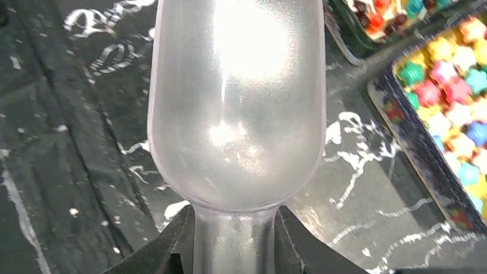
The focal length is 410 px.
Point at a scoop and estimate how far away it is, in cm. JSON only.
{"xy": [236, 113], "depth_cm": 12.0}
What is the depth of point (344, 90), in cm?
38.9
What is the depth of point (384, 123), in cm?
38.8
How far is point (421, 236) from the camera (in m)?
0.377
